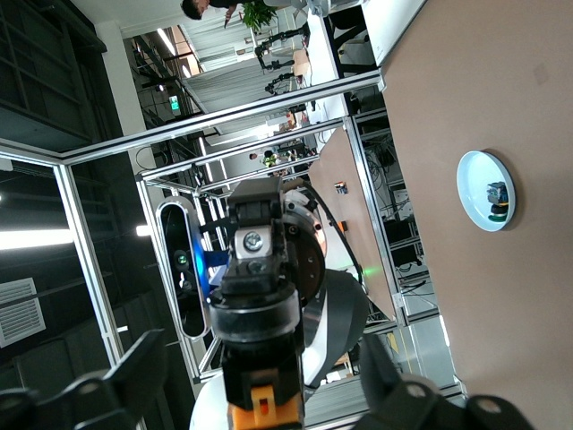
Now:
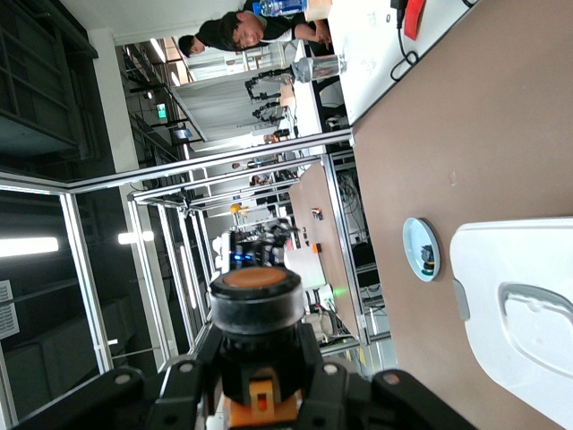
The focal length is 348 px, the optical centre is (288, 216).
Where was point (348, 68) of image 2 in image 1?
out of view
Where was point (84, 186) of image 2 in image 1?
[79, 155]
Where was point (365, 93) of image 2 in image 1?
[397, 14]
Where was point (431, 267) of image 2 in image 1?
[504, 209]
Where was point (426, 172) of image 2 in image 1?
[493, 83]
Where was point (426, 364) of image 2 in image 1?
[491, 339]
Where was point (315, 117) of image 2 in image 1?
[334, 74]
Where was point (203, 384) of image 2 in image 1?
on the gripper
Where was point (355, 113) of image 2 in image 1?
[385, 47]
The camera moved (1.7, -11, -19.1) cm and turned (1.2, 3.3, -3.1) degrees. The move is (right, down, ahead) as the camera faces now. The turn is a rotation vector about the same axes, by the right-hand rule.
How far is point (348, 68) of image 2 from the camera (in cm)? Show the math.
Same point in image 1: out of view, so can't triangulate
Estimated depth ≈ 129.7 cm
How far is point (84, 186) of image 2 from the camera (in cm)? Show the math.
Same point in image 1: (79, 155)
Lens distortion: small
With the camera's turn undone = (79, 155) rotated by (-1.2, -3.3, 3.1) degrees = (55, 148)
Disparity in y = 148 - 186 = -38 px
Pixels from centre = 148 - 216 = -68 px
Depth = (focal length · move down - pixels from centre · move ahead) / disparity = (348 · (-11) - (-68) · (-19.1)) / (-38) = (-3828 - 1298.8) / (-38) = -5126.8 / (-38) = 134.9 cm
